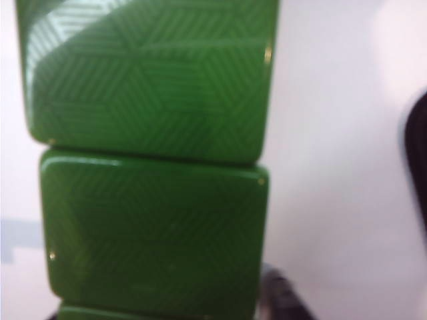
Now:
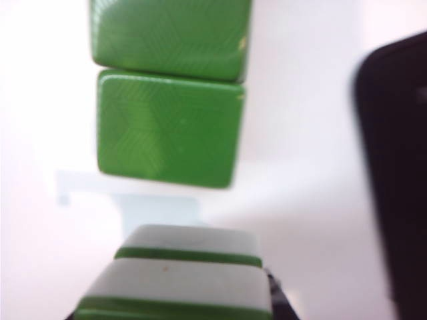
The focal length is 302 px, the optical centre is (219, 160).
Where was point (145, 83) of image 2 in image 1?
[112, 171]
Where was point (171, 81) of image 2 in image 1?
[152, 167]
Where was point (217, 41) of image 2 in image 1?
[223, 106]
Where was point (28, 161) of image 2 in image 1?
out of view
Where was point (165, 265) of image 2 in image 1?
out of view
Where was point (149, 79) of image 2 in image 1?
[118, 166]
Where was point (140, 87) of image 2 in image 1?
[104, 178]
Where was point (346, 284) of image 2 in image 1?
out of view
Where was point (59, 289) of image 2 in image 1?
out of view
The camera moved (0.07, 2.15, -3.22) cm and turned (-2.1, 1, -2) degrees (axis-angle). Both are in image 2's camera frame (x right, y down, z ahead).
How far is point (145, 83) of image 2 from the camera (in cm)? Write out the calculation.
In image 1: (112, 171)
Lens distortion: small
Without the rotation = (112, 171) rotated by (2.1, -1, 2) degrees = (106, 156)
Disparity in y = 156 - 83 = 73 px
Pixels from centre = 156 - 160 = -4 px
Depth = (focal length * move down - pixels from centre * move ahead) / disparity = (302 * 2.15 - (-4) * (-3.22)) / 73 = (649.3 - 12.88) / 73 = 636.42 / 73 = 8.7 cm
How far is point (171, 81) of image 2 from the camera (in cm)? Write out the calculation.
In image 1: (152, 167)
Lens distortion: small
Without the rotation = (152, 167) rotated by (2.1, -1, 2) degrees = (146, 153)
Disparity in y = 153 - 81 = 72 px
Pixels from centre = 153 - 160 = -7 px
Depth = (focal length * move down - pixels from centre * move ahead) / disparity = (302 * 2.15 - (-7) * (-3.22)) / 72 = (649.3 - 22.54) / 72 = 626.76 / 72 = 8.7 cm
